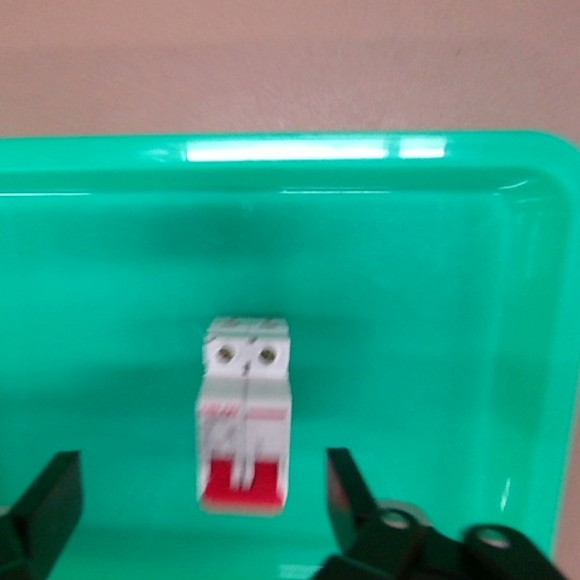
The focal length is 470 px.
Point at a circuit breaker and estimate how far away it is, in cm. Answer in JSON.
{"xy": [245, 415], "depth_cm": 17.9}
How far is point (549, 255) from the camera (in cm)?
20.0
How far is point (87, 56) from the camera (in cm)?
21.5
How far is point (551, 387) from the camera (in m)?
0.205
